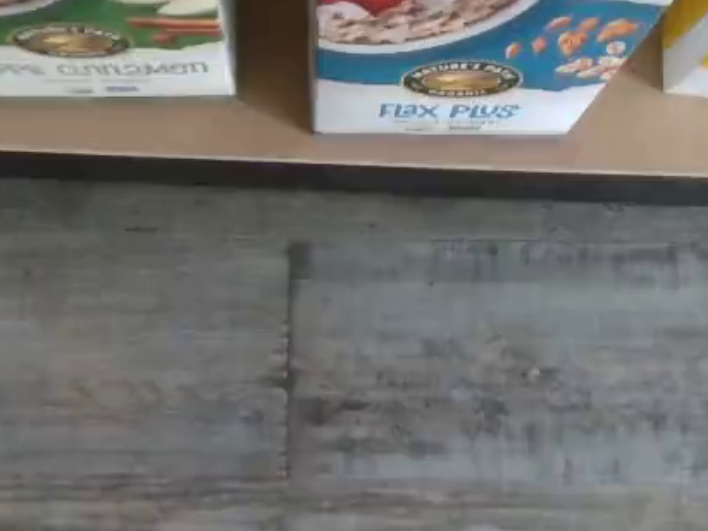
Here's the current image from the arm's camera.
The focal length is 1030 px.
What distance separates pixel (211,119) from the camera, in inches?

Maybe 20.2 inches.

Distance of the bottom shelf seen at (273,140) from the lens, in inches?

About 20.3 inches.

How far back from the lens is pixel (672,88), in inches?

Around 20.4 inches.

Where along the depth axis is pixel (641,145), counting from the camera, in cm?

It's 52.4 centimeters away.

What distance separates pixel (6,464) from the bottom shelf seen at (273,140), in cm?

My estimate is 23.5 centimeters.

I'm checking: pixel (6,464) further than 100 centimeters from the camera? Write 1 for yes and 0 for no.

0

